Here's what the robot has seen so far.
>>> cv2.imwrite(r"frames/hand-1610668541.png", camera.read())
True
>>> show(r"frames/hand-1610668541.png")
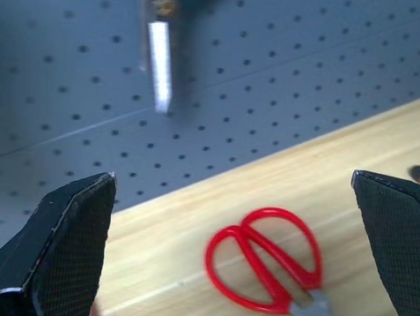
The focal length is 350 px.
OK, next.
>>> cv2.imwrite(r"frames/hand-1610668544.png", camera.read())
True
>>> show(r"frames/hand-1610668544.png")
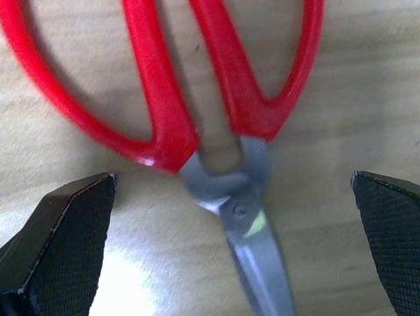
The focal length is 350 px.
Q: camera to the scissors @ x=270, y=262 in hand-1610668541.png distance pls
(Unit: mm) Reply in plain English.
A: From where the picture was taken, the scissors @ x=270, y=262 in hand-1610668541.png is about 272mm away.
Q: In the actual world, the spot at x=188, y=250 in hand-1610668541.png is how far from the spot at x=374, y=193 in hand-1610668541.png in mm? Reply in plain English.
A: The Euclidean distance from the spot at x=188, y=250 in hand-1610668541.png to the spot at x=374, y=193 in hand-1610668541.png measures 216mm.
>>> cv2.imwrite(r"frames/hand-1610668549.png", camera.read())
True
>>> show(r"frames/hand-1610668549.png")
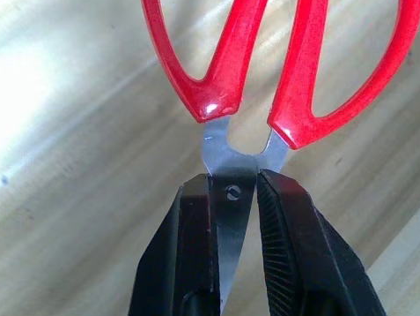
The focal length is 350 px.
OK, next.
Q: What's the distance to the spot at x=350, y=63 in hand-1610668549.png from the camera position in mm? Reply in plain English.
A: The z-distance from the camera to the spot at x=350, y=63 in hand-1610668549.png is 179mm.
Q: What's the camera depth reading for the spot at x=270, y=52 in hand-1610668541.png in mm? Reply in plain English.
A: The distance from the camera to the spot at x=270, y=52 in hand-1610668541.png is 292mm.
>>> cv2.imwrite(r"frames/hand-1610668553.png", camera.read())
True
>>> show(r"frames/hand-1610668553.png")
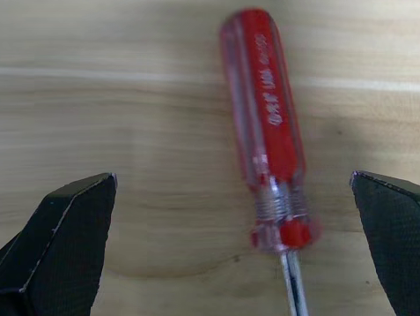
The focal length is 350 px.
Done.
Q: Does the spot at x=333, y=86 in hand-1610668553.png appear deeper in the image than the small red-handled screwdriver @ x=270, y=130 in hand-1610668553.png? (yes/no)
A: yes
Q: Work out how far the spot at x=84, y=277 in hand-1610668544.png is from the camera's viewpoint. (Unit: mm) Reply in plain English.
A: The spot at x=84, y=277 in hand-1610668544.png appears at a camera distance of 78mm.
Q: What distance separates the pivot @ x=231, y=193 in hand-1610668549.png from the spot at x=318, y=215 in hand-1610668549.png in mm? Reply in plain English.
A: The pivot @ x=231, y=193 in hand-1610668549.png and the spot at x=318, y=215 in hand-1610668549.png are 33mm apart.
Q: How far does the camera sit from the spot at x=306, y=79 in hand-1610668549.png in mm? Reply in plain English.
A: Judging by eye, the spot at x=306, y=79 in hand-1610668549.png is 101mm from the camera.
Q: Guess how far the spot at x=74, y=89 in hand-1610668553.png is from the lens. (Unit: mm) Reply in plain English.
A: From the lens, the spot at x=74, y=89 in hand-1610668553.png is about 131mm away.
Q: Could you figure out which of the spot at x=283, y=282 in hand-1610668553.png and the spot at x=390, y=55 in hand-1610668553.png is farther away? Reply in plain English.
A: Of the two, the spot at x=283, y=282 in hand-1610668553.png and the spot at x=390, y=55 in hand-1610668553.png, the farther is the spot at x=390, y=55 in hand-1610668553.png.
